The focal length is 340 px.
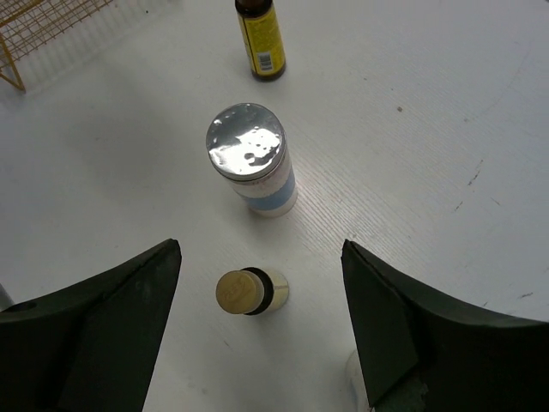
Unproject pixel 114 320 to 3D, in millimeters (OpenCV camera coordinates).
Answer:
(-43, 29, 89)

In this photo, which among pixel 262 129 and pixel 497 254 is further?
pixel 497 254

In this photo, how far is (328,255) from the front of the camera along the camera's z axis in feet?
1.20

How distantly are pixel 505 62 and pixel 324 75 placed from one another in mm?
208

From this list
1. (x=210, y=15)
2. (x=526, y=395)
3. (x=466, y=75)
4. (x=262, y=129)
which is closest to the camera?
(x=526, y=395)

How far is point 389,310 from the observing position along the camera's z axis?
0.296ft

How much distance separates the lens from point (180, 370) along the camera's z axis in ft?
1.18

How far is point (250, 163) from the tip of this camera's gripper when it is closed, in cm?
10.2

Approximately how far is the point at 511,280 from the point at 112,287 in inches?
14.94

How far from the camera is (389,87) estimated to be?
396mm

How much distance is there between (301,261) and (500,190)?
0.23 meters

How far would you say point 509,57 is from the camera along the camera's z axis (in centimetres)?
38.5

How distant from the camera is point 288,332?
353 millimetres

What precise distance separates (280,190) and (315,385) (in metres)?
0.20

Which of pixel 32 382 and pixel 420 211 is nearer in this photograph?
pixel 32 382

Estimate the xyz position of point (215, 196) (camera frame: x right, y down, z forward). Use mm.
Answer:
(-69, -17, 394)

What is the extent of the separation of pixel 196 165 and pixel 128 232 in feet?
0.37

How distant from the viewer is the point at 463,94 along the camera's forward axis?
1.256 ft

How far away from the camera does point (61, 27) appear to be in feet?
1.55

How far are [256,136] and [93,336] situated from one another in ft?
0.60

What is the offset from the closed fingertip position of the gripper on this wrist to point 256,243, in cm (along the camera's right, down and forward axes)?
(-1.4, 1.9, 22.7)

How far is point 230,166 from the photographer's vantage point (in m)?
0.24

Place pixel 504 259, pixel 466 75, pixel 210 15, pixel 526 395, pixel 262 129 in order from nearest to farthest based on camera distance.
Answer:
pixel 526 395, pixel 262 129, pixel 504 259, pixel 466 75, pixel 210 15

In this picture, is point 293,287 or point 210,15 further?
point 210,15

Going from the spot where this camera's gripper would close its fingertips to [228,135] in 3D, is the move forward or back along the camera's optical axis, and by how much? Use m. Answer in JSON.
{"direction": "forward", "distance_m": 0.094}

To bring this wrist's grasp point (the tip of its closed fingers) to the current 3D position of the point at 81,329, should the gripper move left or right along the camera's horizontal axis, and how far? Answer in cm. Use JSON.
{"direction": "left", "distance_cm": 3.7}

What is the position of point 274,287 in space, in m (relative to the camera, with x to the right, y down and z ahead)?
(-0.001, 0.061, 0.267)
